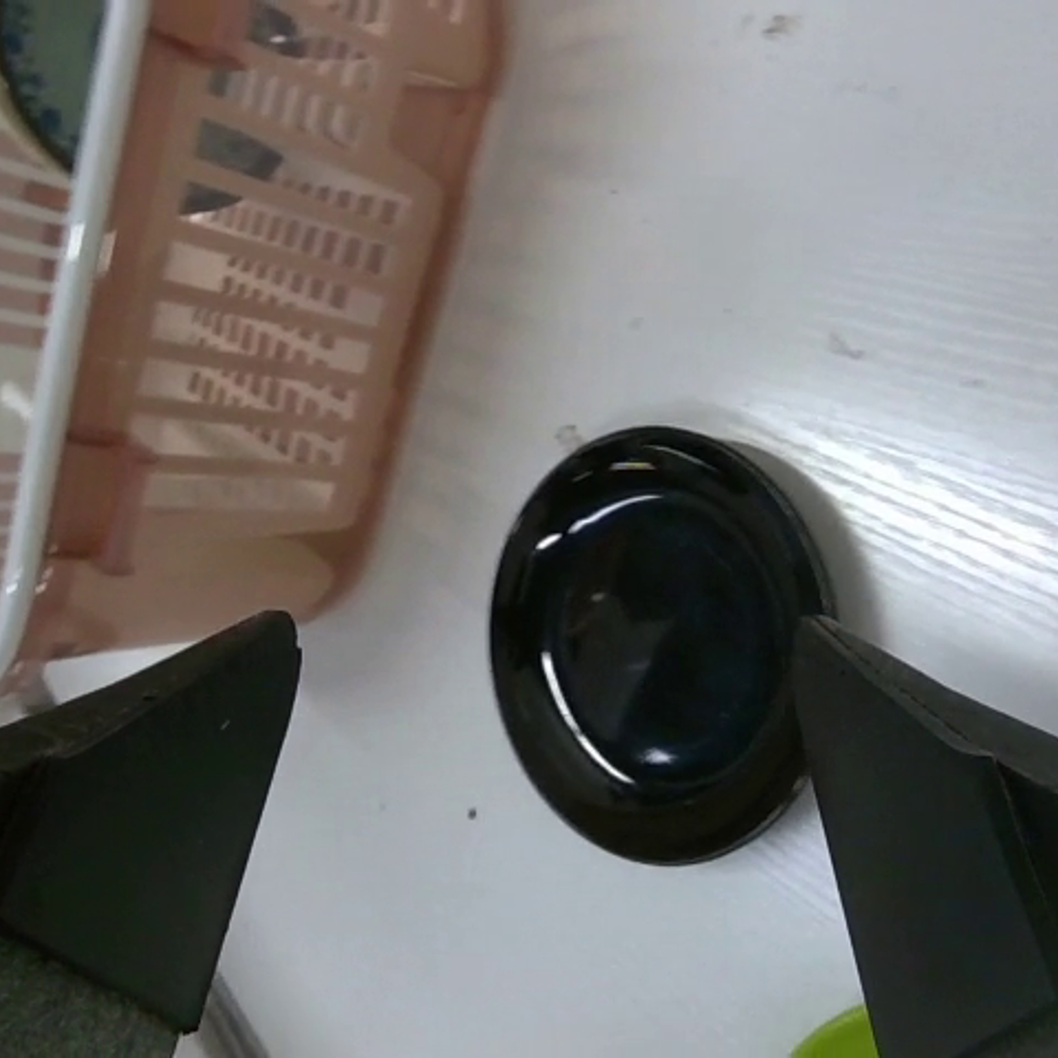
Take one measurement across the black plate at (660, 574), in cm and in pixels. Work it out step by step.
Real span ≈ 14.7 cm
Edge pixels: (622, 853), (690, 433)
Span in the image = √((690 − 622)² + (853 − 433)²) = 425 px
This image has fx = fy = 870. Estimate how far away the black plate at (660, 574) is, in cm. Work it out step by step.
Depth = focal length × real span ÷ span in the image = 870 × 14.7 ÷ 425 = 30.1 cm
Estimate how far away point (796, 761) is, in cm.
26.0
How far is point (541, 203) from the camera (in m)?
0.371
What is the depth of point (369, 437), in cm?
40.7
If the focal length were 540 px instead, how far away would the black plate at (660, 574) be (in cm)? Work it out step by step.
Depth = focal length × real span ÷ span in the image = 540 × 14.7 ÷ 425 = 18.7 cm
